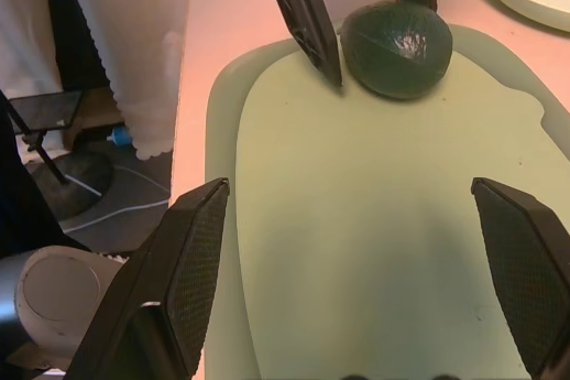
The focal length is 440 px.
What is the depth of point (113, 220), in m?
1.157
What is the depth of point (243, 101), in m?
0.300
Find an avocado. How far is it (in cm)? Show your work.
Location: (397, 42)
Edges: (396, 1), (396, 98)
Size in the image = 98 - 1 = 97 px
Real size ~ 6.3 cm
Distance from the camera = focal length * real size / size in the image = 440 * 6.3 / 97 = 28.6 cm
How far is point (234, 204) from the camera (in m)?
0.240
